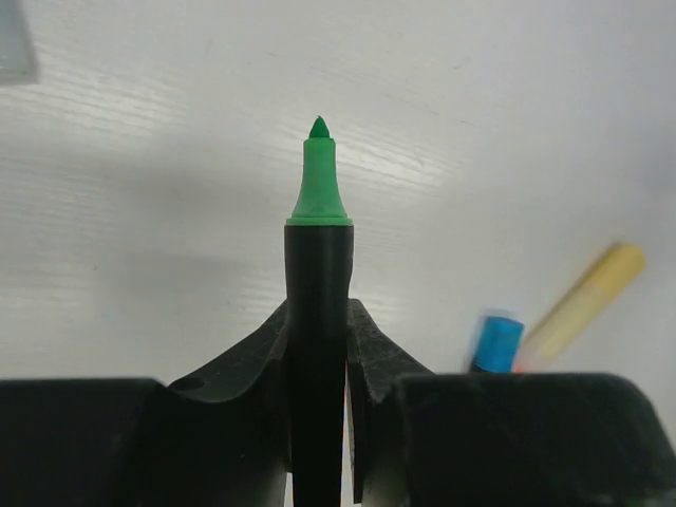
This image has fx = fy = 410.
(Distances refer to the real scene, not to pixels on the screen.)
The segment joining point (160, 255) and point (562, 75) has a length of 25.2cm.
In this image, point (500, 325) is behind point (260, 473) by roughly 19.3cm.
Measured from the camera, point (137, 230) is 17.9cm away.
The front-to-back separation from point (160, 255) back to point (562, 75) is 6.6cm.
